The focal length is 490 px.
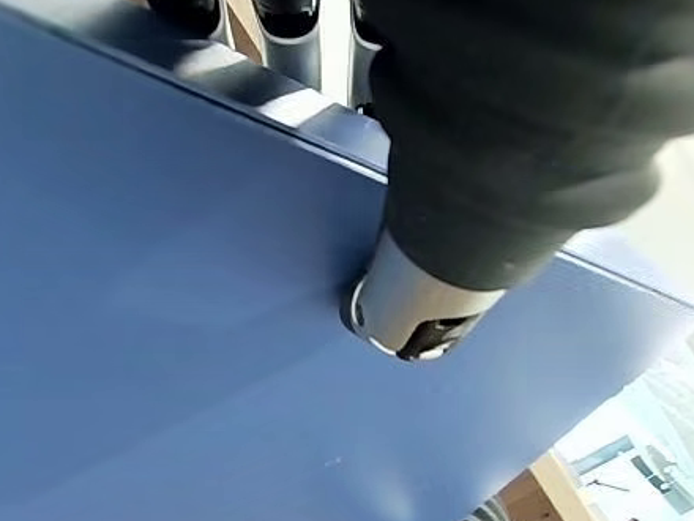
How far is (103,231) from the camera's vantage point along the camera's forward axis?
0.10m

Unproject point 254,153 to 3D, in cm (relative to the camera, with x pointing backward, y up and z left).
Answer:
(-9.1, 2.0, 1.7)

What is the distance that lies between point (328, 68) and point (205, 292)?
113 millimetres

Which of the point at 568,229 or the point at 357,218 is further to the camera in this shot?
the point at 357,218

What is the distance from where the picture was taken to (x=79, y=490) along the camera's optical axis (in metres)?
0.16

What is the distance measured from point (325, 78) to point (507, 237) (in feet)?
0.45

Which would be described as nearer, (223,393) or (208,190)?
(208,190)

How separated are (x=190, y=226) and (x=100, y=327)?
0.125 ft

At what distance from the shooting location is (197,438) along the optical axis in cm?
15.2

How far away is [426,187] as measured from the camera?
7.1 cm

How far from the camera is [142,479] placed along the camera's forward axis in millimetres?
159

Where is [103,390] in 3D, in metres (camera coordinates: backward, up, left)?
(-0.133, -0.035, 0.066)

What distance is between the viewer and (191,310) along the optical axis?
4.75 inches

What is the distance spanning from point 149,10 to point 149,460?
0.419 feet

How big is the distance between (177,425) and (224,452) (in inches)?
0.81

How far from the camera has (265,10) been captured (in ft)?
0.38

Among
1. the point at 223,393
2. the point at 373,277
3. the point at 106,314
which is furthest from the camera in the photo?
the point at 223,393

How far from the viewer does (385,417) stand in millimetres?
158

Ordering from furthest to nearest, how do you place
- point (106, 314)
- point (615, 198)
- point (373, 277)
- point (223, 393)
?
1. point (223, 393)
2. point (106, 314)
3. point (373, 277)
4. point (615, 198)

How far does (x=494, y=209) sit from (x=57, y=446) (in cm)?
14.1

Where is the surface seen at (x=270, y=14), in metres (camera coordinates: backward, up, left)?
(-0.119, 0.060, 0.019)

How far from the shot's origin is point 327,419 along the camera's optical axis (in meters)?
0.16
